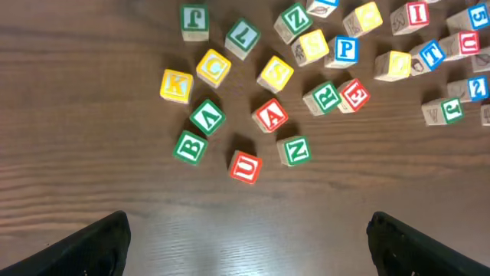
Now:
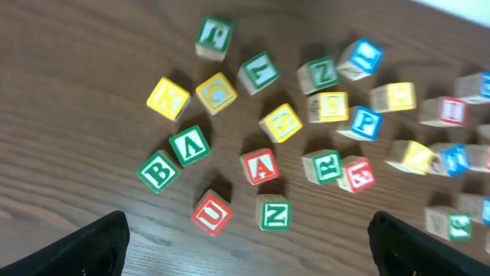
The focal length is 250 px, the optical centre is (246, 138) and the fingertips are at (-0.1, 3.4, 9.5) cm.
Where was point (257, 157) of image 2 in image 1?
[266, 108]
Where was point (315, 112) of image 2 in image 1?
[301, 55]
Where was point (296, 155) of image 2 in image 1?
[297, 98]
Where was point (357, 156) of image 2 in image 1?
[349, 81]
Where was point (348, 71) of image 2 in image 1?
[318, 10]
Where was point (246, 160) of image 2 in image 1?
[258, 114]
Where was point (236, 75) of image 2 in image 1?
[224, 47]
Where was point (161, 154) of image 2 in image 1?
[187, 132]
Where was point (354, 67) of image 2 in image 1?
[321, 4]
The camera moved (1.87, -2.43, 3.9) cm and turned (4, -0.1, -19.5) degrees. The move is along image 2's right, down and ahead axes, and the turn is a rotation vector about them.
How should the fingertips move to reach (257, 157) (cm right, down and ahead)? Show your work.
Same point in image 1: (266, 108)
Lens distortion: small
Corrected for the turn = (266, 108) rotated by (-4, 0.1, 19.5) degrees = (272, 134)
Shift in y = 134 - 157 = -23 px
Pixels from centre = 134 - 138 = -4 px
Depth = (focal length * move down - pixels from centre * move ahead) / shift = (250 * (-2.43) - (-4) * 3.9) / (-23) = (-607.5 - (-15.6)) / (-23) = -591.9 / (-23) = 25.7 cm
Right of the camera = (x - centre x) * depth / focal length = (257 - 246) * 25.7 / 250 = 1.1 cm
Down from the camera = (y - centre y) * depth / focal length = (157 - 138) * 25.7 / 250 = 2.0 cm
From the fingertips = (right, down, depth) - fingertips = (1.1, 2.0, 25.7) - (-0.1, 3.4, 9.5) = (1.2, -1.4, 16.2) cm
Between the fingers? no
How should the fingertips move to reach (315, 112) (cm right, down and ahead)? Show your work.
Same point in image 1: (301, 55)
Lens distortion: small
Corrected for the turn = (301, 55) rotated by (-4, 0.1, 19.5) degrees = (322, 96)
Shift in y = 96 - 112 = -16 px
Pixels from centre = 96 - 138 = -42 px
Depth = (focal length * move down - pixels from centre * move ahead) / shift = (250 * (-2.43) - (-42) * 3.9) / (-16) = (-607.5 - (-163.8)) / (-16) = -443.7 / (-16) = 27.7 cm
Right of the camera = (x - centre x) * depth / focal length = (315 - 246) * 27.7 / 250 = 7.6 cm
Down from the camera = (y - centre y) * depth / focal length = (112 - 138) * 27.7 / 250 = -2.9 cm
From the fingertips = (right, down, depth) - fingertips = (7.6, -2.9, 27.7) - (-0.1, 3.4, 9.5) = (7.7, -6.3, 18.2) cm
Between the fingers? no
